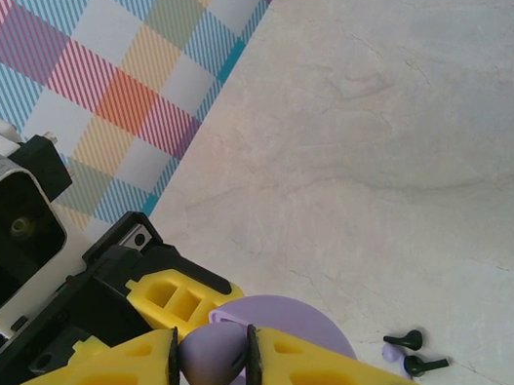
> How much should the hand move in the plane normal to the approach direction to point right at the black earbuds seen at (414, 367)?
Shift 16.4 cm right and 18.0 cm down.
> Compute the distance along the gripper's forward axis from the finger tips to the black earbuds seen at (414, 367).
That'd be 14.9 cm.
